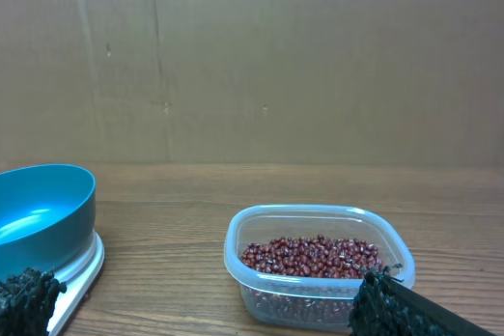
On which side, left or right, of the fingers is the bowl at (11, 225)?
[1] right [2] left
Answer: 2
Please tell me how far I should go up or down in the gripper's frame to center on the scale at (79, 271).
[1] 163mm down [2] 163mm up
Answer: 1
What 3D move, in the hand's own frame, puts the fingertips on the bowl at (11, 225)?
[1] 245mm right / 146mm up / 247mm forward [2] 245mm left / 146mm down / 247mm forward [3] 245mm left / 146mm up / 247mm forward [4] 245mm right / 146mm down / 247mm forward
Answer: 2
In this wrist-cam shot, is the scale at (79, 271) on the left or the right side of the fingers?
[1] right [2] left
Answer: 2
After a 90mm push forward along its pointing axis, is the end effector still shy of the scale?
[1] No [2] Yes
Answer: 2
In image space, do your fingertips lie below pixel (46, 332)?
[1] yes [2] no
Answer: 2
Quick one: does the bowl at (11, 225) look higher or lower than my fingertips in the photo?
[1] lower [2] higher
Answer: 2
